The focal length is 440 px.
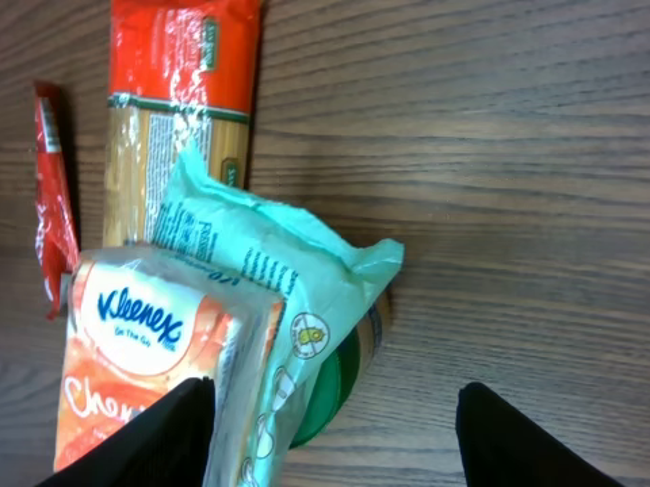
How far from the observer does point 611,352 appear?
0.194m

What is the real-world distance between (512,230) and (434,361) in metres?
0.077

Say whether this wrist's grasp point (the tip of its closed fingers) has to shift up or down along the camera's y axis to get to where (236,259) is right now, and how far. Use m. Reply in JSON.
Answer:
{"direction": "up", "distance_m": 0.030}

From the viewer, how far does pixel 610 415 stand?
197mm

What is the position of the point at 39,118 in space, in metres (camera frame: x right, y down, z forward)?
(-0.169, -0.074, 0.262)

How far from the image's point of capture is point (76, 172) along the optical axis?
289mm

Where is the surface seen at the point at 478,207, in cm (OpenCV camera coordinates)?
(7.3, -1.7, 20.6)

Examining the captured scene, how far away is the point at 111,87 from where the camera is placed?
0.749 ft

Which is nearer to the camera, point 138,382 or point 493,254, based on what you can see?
point 138,382

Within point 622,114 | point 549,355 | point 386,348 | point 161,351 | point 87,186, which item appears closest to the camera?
point 161,351

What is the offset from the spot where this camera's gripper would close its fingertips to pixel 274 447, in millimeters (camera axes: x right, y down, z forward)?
(-18, 26, 37)

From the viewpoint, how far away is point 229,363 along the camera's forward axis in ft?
0.361

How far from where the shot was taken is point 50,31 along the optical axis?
28.3 centimetres

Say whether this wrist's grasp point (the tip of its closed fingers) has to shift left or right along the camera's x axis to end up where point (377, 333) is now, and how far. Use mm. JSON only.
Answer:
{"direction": "right", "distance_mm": 21}

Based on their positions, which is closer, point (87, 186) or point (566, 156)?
point (566, 156)

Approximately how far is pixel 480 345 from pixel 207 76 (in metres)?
0.187

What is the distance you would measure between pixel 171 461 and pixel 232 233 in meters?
0.068

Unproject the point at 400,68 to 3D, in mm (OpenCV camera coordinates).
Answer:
(36, -85, 210)

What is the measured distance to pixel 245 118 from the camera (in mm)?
229

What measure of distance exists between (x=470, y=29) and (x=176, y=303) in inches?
6.94

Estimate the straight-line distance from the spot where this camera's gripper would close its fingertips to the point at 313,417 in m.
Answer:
0.066

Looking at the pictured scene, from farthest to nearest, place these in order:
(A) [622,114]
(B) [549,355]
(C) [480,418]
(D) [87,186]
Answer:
(D) [87,186]
(B) [549,355]
(A) [622,114]
(C) [480,418]

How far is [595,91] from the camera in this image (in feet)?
0.601

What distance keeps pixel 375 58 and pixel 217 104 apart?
8.1 cm

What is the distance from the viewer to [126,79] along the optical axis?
0.220 metres

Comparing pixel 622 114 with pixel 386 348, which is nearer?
pixel 622 114

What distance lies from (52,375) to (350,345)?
27.0 centimetres
